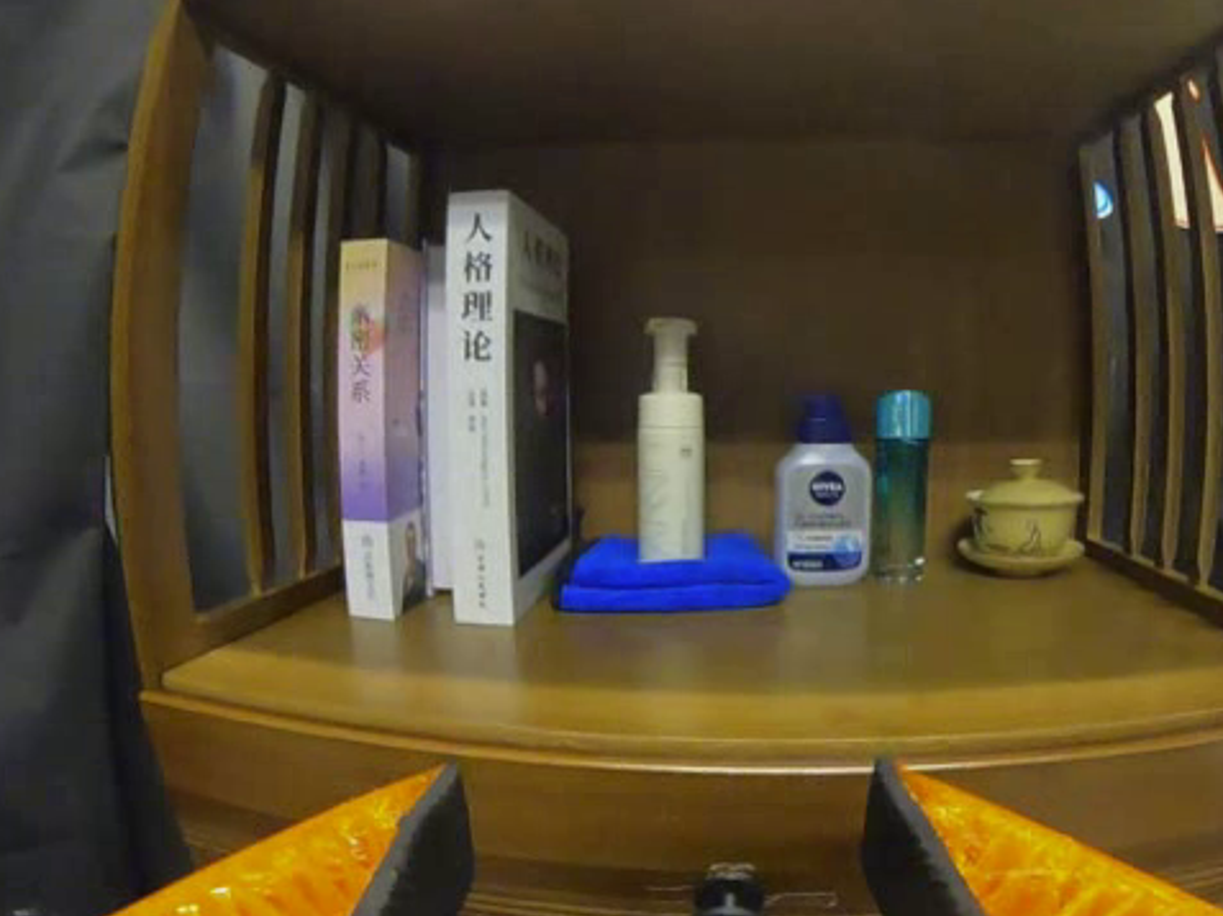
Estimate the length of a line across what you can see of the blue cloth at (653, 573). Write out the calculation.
Real span ≈ 12.7 cm
Opposite edges: (561, 578), (776, 568)
Apparent span = √((776 - 561)² + (578 - 568)²) = 215 px
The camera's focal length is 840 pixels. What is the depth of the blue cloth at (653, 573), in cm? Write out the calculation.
Distance = focal length · real span / apparent span = 840 · 12.7 / 215 = 49.6 cm
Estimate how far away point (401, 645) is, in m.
0.408
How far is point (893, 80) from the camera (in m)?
0.486
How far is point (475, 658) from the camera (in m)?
0.393
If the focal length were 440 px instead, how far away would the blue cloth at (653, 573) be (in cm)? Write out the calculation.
Distance = focal length · real span / apparent span = 440 · 12.7 / 215 = 26.0 cm
